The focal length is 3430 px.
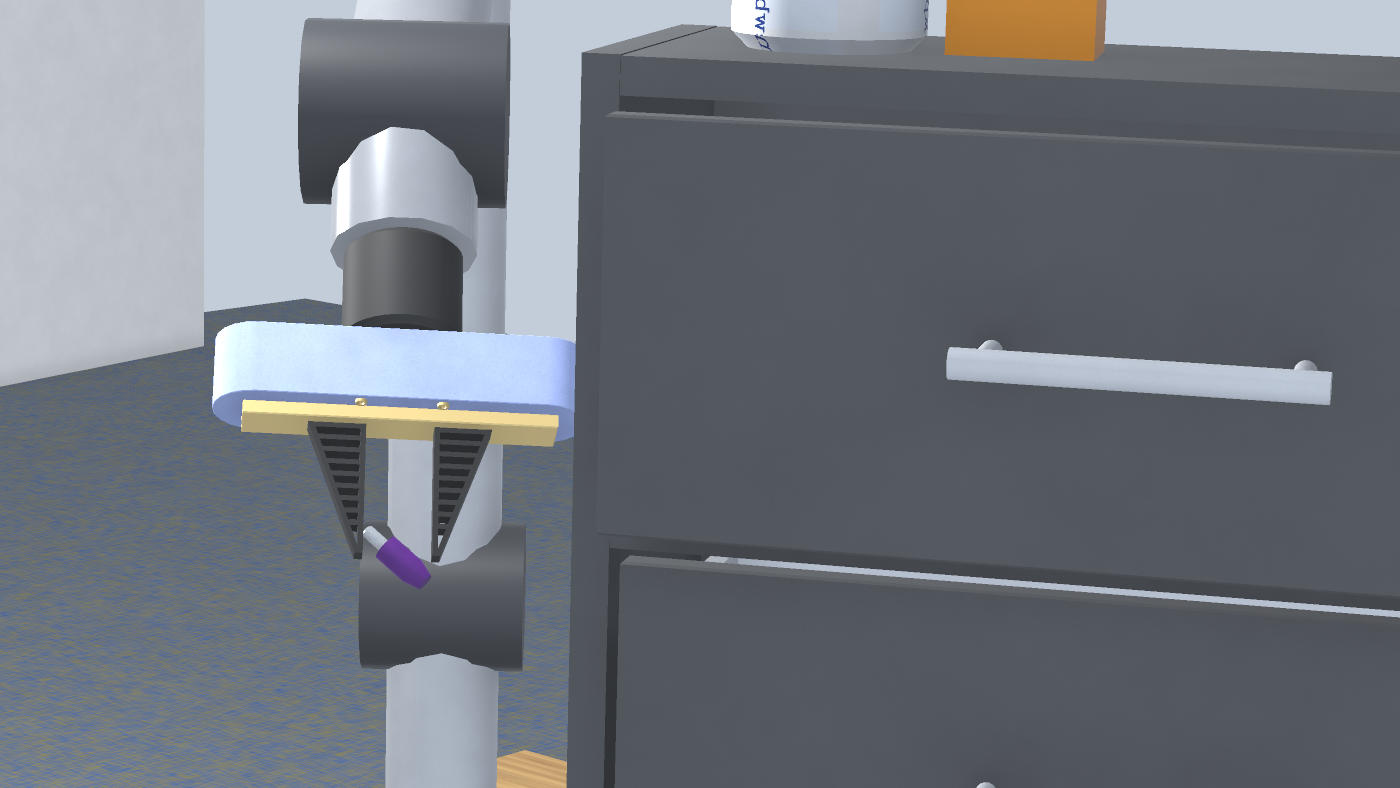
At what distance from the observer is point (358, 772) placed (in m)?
4.239

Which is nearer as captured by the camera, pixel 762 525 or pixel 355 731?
pixel 762 525

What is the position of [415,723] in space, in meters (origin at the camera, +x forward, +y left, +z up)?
(1.870, 0.155, -0.180)

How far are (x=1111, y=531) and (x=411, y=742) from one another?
76.4 centimetres

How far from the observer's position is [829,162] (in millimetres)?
1186

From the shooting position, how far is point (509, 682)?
4.671 m

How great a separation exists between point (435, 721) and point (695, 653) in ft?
2.048

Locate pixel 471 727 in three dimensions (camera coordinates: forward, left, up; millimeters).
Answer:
(1874, 125, -182)

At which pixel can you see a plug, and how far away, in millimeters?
[398,559], 1400 millimeters

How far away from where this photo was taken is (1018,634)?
1236 millimetres

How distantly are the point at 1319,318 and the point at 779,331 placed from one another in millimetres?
186

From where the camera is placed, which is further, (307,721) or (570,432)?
(307,721)

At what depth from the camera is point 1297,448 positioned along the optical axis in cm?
116.5

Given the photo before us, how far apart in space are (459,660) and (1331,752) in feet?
2.421

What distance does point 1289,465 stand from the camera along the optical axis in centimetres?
116.7

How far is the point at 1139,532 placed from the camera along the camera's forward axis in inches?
46.57

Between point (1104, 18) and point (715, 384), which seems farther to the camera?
point (1104, 18)

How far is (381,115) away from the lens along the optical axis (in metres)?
1.461
